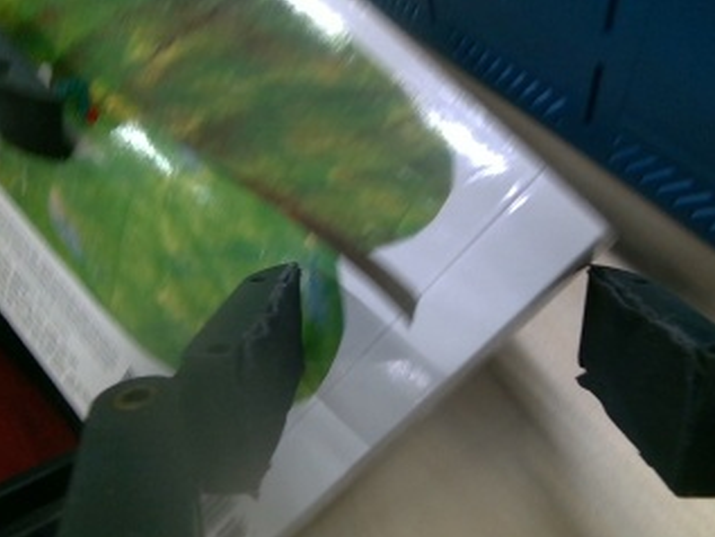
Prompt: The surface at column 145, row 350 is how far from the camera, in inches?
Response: Approximately 5.0 in

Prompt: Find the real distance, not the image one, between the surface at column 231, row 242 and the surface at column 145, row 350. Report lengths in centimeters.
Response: Approximately 3.8 cm

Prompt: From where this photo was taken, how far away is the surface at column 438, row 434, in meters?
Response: Approximately 0.145 m

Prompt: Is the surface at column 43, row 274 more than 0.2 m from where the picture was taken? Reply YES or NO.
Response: NO

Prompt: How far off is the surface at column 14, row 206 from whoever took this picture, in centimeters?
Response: Approximately 13.5 cm

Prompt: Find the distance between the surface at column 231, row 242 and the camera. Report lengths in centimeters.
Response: Approximately 11.4 cm

